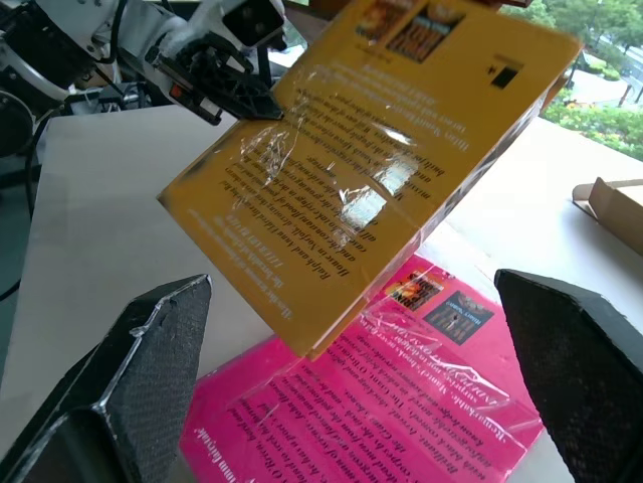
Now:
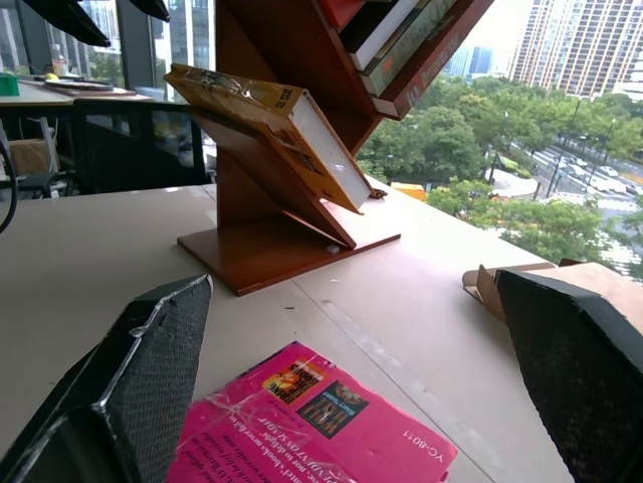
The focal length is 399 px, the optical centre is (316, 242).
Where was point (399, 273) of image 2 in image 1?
[496, 185]
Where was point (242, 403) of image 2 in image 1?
[370, 308]
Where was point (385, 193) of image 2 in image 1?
hidden
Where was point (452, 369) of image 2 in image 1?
hidden
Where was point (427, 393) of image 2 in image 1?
hidden
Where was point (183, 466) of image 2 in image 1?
[326, 363]
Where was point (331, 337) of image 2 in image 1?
[435, 249]
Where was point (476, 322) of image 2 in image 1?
[587, 237]
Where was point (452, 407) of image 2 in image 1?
hidden
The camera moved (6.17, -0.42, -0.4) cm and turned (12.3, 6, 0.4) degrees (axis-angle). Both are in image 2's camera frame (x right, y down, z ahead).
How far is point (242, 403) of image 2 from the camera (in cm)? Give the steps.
Same point in image 1: (370, 308)
Lens distortion: small
With the camera's turn undone = (370, 308) rotated by (-12.3, -6, -0.4) degrees = (331, 399)
Shift in x = 331 - 242 = 89 px
Pixels from centre = 331 - 316 = 15 px
Depth = (focal length * move right - pixels from centre * move ahead) / shift = (399 * 6.17 - 15 * (-0.4)) / 89 = (2461.83 - (-6)) / 89 = 2467.83 / 89 = 27.7 cm
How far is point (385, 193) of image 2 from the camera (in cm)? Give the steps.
Same point in image 1: hidden, so can't triangulate
Depth by eye: about 80.0 cm
